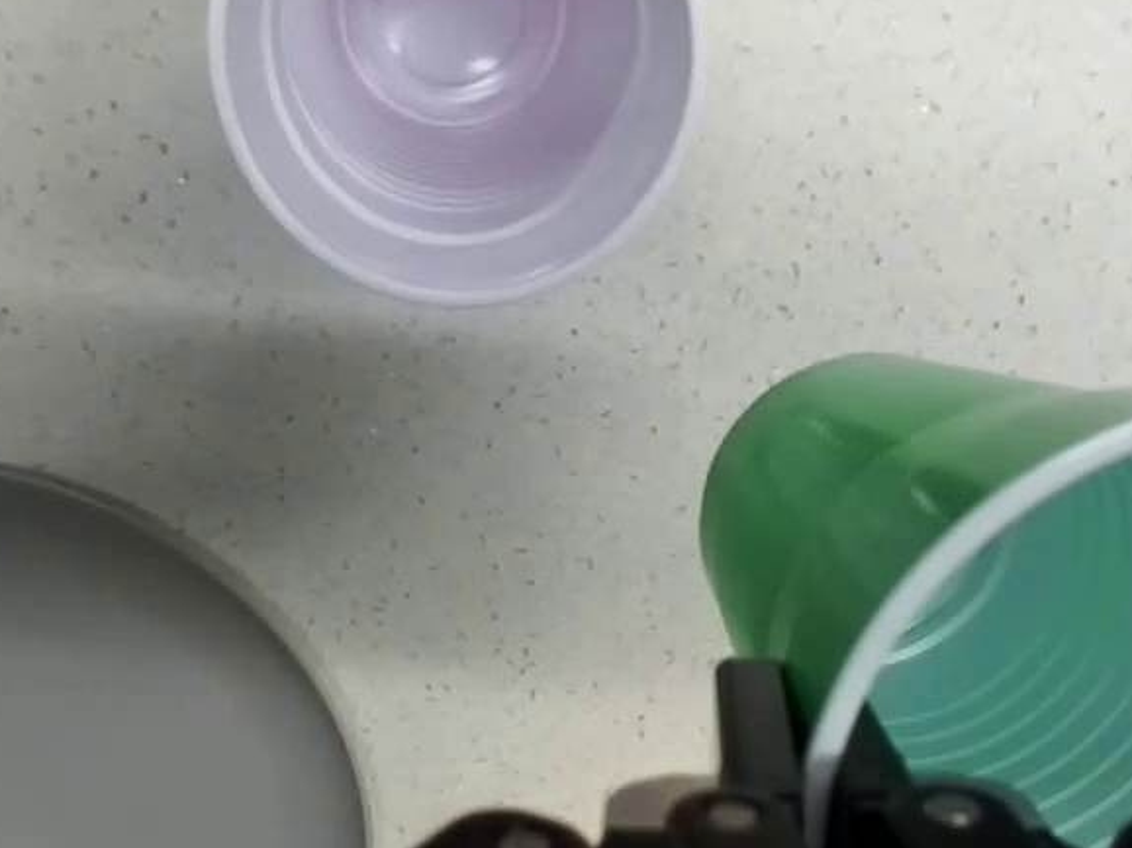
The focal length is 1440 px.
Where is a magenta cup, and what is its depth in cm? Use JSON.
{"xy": [455, 65], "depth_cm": 36.8}
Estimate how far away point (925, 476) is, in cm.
15.6
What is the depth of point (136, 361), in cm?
40.9
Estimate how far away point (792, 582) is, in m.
0.173
